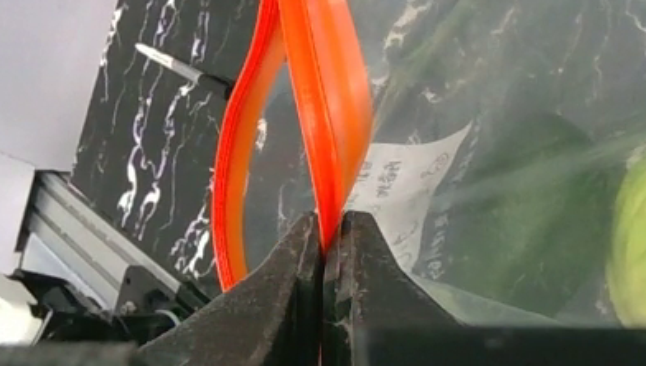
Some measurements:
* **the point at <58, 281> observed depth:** 0.530 m.
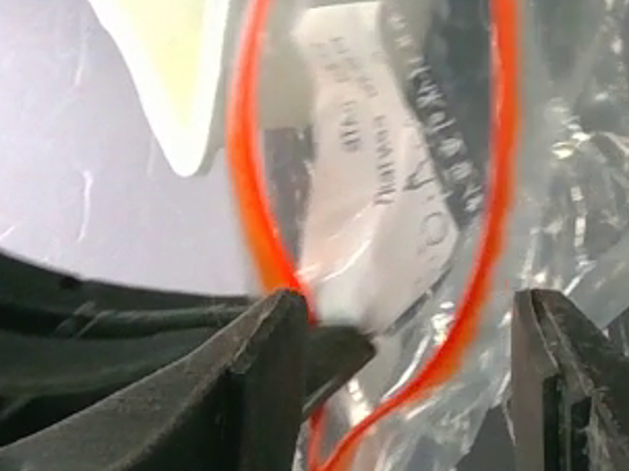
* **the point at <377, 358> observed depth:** 0.245 m.
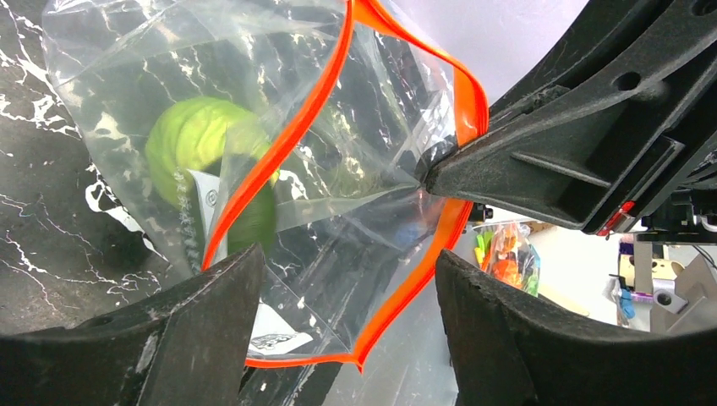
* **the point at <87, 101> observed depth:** 0.262 m.
